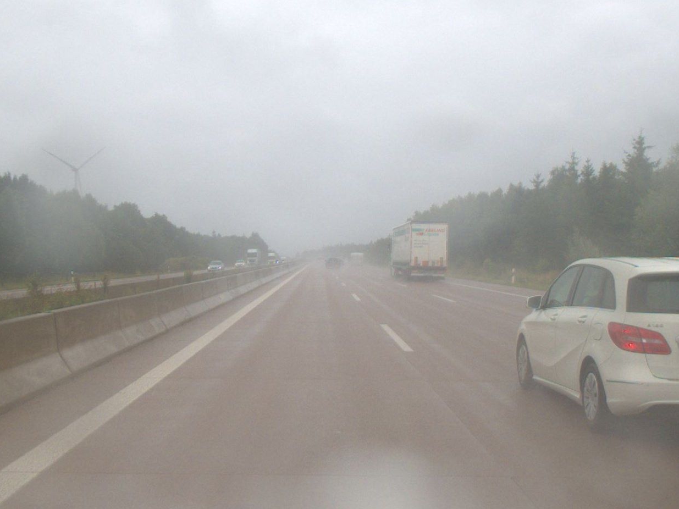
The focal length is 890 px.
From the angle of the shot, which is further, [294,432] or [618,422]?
[294,432]

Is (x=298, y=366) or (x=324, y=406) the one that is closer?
(x=324, y=406)

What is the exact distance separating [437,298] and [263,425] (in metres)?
52.4

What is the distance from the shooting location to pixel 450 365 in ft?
41.5

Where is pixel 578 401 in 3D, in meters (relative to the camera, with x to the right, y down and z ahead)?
(2.29, 1.34, 8.51)

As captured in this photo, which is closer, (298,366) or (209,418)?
(209,418)

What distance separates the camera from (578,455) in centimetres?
682

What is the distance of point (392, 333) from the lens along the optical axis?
17920 millimetres

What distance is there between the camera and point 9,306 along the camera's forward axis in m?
9.95

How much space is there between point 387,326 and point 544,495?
14.1 metres

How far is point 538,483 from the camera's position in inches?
241

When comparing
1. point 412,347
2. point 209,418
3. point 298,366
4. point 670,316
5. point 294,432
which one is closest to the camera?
point 670,316

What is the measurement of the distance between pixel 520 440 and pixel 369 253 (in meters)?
52.7

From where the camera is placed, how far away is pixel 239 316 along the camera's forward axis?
2294cm

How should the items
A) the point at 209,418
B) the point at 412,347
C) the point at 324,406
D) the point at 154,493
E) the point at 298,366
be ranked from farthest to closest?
the point at 412,347
the point at 298,366
the point at 324,406
the point at 209,418
the point at 154,493

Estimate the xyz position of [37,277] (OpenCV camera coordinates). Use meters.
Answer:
(-5.93, 0.43, 17.35)

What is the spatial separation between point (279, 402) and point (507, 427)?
2585 mm

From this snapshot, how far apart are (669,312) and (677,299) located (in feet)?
0.35

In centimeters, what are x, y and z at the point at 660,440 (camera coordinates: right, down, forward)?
(216, 119, 599)

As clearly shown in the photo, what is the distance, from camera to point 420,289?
6020 cm

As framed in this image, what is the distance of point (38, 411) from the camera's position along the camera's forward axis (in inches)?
337

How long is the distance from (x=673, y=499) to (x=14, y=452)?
15.9ft

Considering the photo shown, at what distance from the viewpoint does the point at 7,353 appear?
9184 mm
